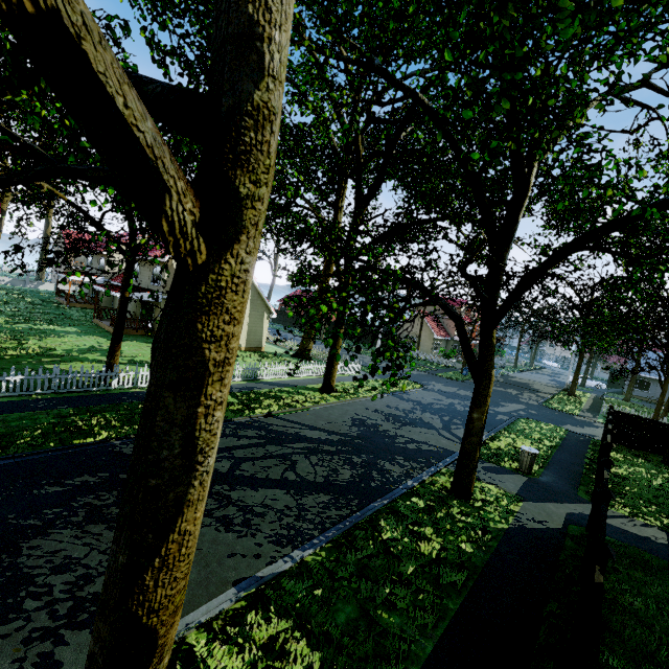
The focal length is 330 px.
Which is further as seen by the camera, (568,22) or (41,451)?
(41,451)

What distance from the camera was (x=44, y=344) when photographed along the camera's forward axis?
19031 mm

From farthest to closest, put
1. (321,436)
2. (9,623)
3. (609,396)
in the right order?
(609,396) > (321,436) > (9,623)

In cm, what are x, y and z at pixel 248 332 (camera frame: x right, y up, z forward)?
(-720, 13, 2792)

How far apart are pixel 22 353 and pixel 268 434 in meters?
13.5

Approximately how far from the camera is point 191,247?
2.02m

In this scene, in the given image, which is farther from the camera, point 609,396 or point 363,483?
point 609,396

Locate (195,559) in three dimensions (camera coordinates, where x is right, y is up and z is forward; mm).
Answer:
(-2721, -4425, 6570)

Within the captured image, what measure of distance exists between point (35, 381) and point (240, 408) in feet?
26.7

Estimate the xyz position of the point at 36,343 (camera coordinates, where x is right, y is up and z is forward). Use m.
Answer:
(-16.90, -0.50, 18.94)

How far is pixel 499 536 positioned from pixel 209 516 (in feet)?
24.5

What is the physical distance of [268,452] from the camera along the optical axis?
11523 millimetres

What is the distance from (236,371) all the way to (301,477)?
9.92 metres

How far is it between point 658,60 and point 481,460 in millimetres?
13755

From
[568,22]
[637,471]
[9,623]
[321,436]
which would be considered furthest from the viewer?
[637,471]

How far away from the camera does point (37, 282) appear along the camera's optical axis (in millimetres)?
46656

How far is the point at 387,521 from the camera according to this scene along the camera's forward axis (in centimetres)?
889

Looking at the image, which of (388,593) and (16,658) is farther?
(388,593)

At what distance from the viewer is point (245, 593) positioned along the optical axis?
591cm

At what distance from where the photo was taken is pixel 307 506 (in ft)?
29.2

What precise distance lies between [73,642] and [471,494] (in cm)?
1007

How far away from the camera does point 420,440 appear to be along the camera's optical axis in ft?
50.2

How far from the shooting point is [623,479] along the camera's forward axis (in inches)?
575
